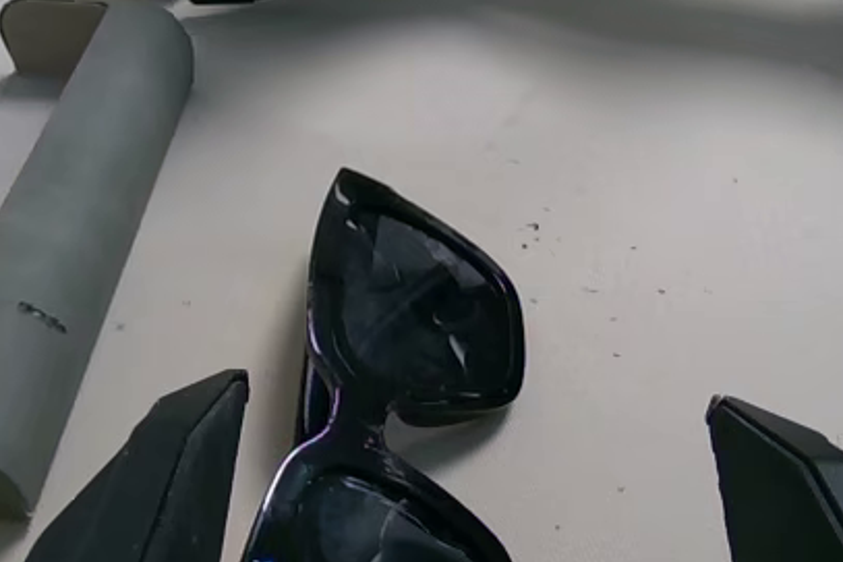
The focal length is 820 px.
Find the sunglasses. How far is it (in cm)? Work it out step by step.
Position in the image: (407, 494)
Edge pixels: (262, 504), (506, 554)
Size in pixels = √((506 - 262)² + (554 - 504)²) = 249 px
Actual size ≈ 4.6 cm
Depth = focal length × actual size / size in pixels = 820 × 4.6 / 249 = 15.1 cm
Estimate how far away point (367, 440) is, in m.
0.150
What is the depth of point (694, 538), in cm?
16.6
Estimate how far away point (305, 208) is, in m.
0.220
